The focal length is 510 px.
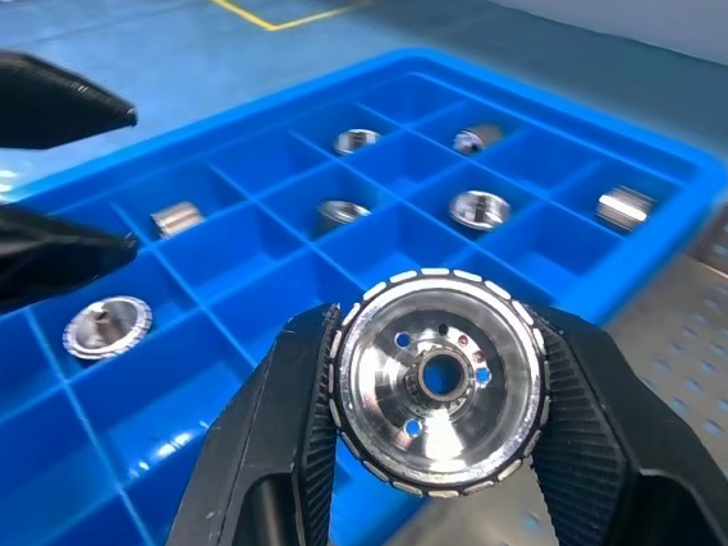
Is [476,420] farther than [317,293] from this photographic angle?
No

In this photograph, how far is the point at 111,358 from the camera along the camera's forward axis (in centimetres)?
20.8

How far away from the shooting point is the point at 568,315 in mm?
86

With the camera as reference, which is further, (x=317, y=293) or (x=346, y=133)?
(x=346, y=133)

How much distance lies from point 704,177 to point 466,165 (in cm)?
12.6

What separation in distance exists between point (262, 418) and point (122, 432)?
0.624ft

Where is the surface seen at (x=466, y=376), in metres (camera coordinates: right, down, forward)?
(0.017, 0.017, 0.083)

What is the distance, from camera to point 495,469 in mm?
78

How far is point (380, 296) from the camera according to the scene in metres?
0.085

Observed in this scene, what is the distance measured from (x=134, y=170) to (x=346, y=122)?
0.147m

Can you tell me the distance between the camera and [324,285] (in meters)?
0.260

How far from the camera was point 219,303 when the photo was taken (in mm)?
232

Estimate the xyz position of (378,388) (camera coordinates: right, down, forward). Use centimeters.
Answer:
(0.2, 1.9, 8.4)

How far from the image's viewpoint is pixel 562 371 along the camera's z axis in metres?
0.076

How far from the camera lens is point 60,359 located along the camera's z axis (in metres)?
0.240

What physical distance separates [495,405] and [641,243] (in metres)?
0.197

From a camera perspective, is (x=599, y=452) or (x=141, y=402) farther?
(x=141, y=402)

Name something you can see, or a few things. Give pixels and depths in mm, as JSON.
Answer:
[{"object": "roller", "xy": [435, 384], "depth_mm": 84}]
